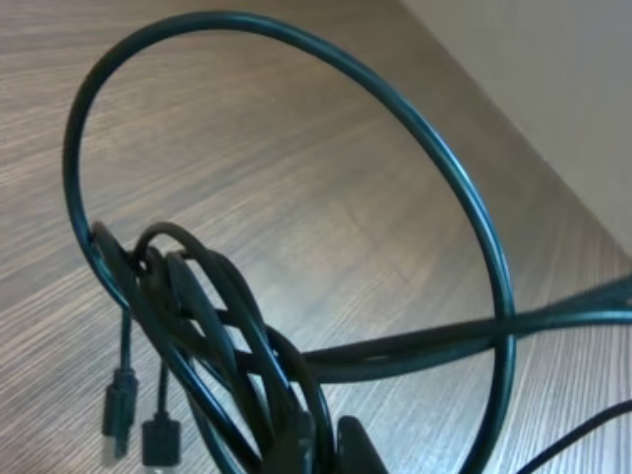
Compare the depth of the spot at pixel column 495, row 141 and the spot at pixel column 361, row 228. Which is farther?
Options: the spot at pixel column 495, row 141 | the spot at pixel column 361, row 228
the spot at pixel column 495, row 141
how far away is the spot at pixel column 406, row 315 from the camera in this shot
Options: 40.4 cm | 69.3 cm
40.4 cm
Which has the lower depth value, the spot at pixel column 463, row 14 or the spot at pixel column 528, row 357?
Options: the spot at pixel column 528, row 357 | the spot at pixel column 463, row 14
the spot at pixel column 528, row 357
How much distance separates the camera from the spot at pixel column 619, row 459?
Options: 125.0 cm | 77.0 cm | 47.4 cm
47.4 cm
